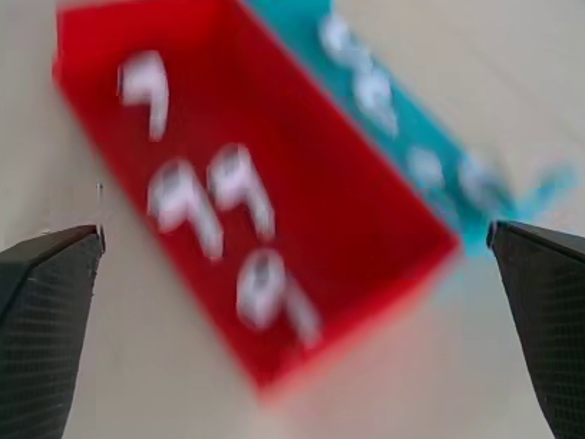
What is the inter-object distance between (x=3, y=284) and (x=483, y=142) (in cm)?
29.3

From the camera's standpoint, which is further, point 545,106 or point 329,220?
point 545,106

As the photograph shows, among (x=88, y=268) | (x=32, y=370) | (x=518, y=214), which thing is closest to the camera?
(x=32, y=370)

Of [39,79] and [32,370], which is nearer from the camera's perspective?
[32,370]

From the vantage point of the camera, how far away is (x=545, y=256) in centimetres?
8.7

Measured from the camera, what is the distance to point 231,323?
8.29 inches

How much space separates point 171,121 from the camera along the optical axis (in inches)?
10.05

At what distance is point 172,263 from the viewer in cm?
22.5

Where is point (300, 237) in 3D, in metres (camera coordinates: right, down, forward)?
(0.003, 0.008, 0.238)

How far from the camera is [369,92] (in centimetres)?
30.0

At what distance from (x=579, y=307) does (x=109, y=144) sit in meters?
0.20

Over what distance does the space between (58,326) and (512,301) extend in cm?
7.5

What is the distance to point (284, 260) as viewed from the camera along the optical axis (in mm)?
230

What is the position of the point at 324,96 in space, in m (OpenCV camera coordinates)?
(0.014, -0.052, 0.241)

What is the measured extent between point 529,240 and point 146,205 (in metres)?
0.17

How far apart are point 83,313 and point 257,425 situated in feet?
0.39

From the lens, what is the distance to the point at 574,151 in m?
0.34

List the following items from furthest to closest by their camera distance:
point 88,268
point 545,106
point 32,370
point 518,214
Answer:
point 545,106
point 518,214
point 88,268
point 32,370

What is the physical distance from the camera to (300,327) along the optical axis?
21.3 cm

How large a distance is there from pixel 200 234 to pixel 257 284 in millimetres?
31

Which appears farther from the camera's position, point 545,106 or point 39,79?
point 545,106

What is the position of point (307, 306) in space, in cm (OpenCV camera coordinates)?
(0.6, 3.3, 21.8)

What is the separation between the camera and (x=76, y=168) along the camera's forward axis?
0.783 ft
